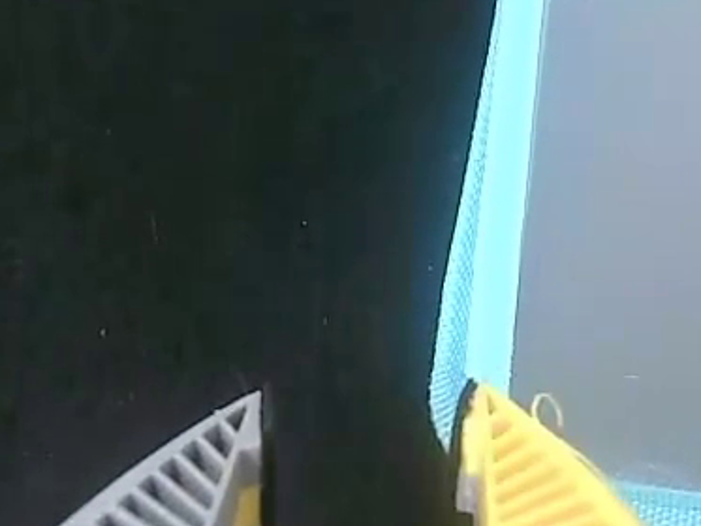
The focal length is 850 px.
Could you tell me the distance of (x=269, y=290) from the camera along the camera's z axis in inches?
7.98

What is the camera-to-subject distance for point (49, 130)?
222 millimetres

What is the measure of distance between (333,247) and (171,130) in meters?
0.053

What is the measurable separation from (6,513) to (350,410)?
7.7cm

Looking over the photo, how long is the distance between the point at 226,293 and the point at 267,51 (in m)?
0.071

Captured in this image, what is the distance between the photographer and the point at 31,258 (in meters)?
0.207

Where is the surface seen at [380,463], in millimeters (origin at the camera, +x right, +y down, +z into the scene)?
(7, 44, 185)

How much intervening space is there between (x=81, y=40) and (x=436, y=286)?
0.385 feet

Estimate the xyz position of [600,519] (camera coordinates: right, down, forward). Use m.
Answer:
(0.030, 0.031, 0.100)

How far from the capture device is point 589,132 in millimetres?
222

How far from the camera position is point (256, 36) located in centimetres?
23.4

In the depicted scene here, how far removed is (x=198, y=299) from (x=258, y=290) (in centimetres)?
1.4

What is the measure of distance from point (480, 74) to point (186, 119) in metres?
0.078

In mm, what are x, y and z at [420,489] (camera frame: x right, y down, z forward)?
(15, 49, 183)

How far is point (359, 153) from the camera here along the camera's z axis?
21.8 centimetres

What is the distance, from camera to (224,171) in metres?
0.216

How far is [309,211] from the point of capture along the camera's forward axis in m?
0.211

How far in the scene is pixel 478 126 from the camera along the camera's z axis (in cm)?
21.0
